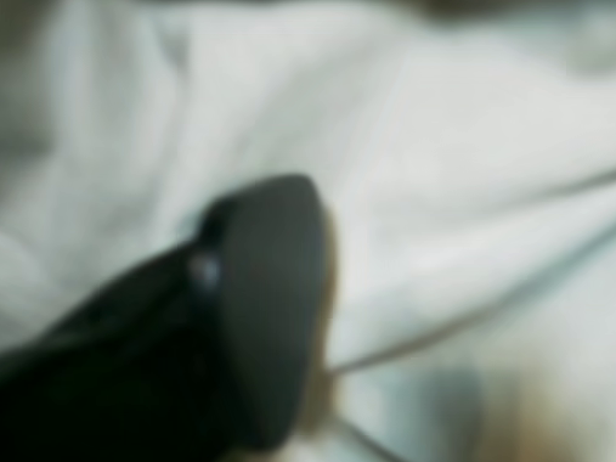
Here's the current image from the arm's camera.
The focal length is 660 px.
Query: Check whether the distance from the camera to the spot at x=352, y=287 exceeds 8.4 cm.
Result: Yes
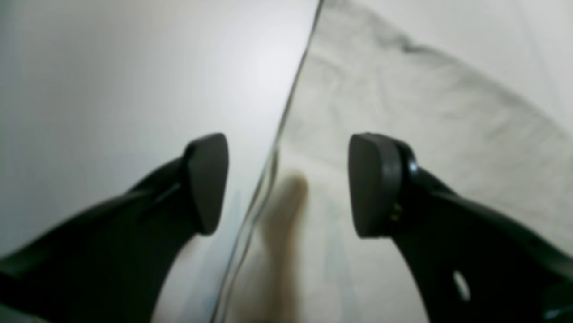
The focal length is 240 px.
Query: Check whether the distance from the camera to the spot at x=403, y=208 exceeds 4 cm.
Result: Yes
